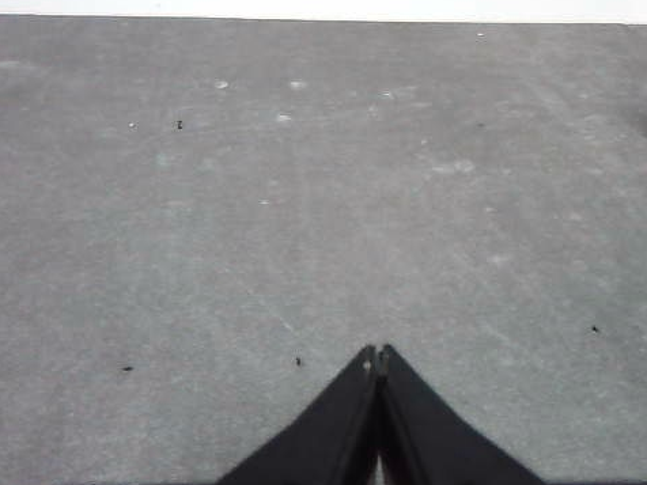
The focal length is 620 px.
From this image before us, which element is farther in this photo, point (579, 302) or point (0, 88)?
point (0, 88)

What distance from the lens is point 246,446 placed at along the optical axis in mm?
239

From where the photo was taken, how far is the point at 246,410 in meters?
0.25

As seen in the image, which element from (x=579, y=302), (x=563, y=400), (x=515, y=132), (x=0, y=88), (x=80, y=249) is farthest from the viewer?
(x=0, y=88)

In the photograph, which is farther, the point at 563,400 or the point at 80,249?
the point at 80,249

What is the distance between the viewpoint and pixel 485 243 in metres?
0.35

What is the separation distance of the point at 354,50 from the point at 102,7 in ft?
0.90

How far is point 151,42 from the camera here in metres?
0.61

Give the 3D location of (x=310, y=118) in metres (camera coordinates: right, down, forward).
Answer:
(-0.010, -0.096, 0.480)

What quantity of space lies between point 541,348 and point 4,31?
59.3 centimetres

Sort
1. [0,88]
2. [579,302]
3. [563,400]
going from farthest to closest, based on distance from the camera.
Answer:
[0,88], [579,302], [563,400]

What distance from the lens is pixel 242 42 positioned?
62.3 centimetres

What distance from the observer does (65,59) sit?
22.42 inches

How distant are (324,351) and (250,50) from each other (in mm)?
407

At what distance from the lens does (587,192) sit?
39.8cm

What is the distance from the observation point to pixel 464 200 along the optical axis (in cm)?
38.6

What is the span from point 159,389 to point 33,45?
1.508 feet

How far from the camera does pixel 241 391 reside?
0.26 m

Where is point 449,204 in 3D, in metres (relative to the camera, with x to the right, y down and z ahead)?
(0.079, -0.024, 0.383)

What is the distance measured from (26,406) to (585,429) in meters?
0.22

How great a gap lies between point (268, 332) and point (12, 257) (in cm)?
14.4

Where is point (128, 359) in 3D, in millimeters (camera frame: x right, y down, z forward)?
(-83, 50, 275)

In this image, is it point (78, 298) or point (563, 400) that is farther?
point (78, 298)
